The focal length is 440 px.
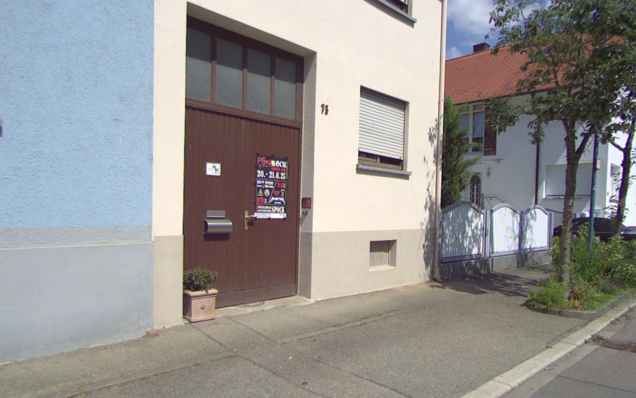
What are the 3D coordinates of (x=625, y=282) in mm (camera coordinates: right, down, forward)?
(5482, 1458, 8354)

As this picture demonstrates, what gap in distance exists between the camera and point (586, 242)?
9.41m

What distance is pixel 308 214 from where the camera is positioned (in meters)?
6.56

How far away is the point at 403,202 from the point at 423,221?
750 millimetres

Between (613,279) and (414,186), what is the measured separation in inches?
155

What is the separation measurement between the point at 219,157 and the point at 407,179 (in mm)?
3980

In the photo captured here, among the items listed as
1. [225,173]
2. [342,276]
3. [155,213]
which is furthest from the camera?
[342,276]

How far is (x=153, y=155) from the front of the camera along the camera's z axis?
461 cm

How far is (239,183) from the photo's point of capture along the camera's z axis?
5.76m

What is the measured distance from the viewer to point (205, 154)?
5.35m

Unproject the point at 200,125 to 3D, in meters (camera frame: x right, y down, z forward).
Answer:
(-1.44, -0.87, 5.34)

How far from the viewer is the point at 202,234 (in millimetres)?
5324

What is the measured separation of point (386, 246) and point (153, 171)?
4.71 metres

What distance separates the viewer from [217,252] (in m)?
5.53

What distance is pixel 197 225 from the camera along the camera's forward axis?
5.29 metres

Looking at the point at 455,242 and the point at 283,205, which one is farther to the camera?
the point at 455,242

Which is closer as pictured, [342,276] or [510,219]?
[342,276]

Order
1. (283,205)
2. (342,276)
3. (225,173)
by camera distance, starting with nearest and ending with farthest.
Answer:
(225,173), (283,205), (342,276)

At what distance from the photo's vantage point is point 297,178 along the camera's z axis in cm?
654

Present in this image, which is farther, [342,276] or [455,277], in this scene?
[455,277]

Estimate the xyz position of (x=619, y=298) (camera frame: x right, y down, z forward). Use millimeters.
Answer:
(5052, 1618, 7811)

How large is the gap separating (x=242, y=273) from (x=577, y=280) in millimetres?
5968

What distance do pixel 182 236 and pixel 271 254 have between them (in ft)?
5.19
